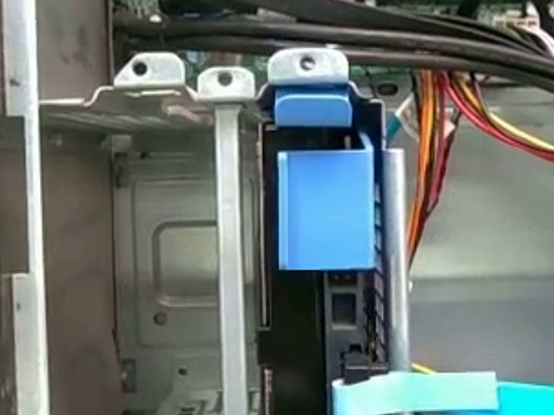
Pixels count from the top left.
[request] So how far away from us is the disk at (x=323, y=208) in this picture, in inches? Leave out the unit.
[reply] 6.2
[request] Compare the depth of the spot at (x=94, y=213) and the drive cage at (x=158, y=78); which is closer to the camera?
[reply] drive cage at (x=158, y=78)
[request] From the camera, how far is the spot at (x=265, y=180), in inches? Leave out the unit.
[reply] 6.4
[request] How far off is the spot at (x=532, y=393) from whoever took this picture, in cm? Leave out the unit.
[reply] 15.3
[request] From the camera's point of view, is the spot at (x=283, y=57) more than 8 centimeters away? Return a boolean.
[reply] True
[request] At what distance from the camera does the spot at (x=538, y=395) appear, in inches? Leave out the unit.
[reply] 6.1
